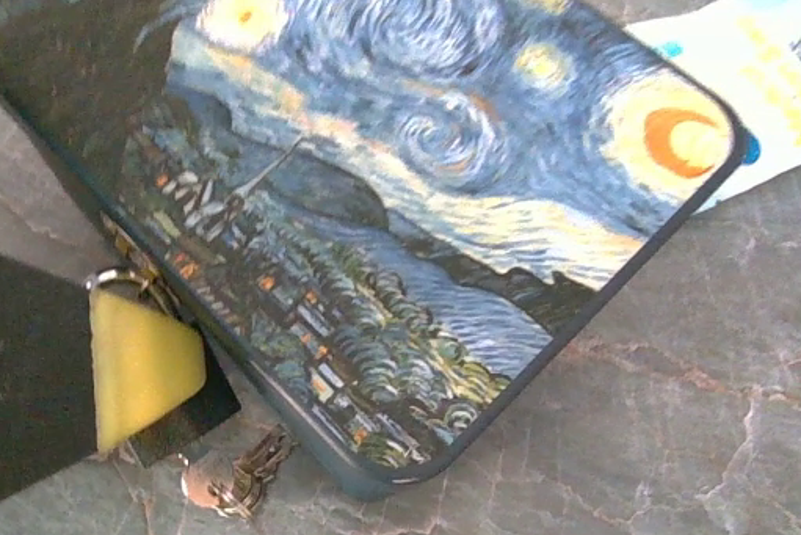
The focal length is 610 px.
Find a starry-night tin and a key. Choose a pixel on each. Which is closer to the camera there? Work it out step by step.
Starry-night tin: pixel (441, 207), depth ≈ 13.7 cm
Key: pixel (223, 479), depth ≈ 19.6 cm
Compare the depths: 13.7 < 19.6
Answer: starry-night tin
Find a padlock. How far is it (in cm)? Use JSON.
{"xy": [195, 413], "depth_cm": 16.6}
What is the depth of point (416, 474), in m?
0.12
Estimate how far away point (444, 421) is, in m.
0.12
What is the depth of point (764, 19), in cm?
24.4
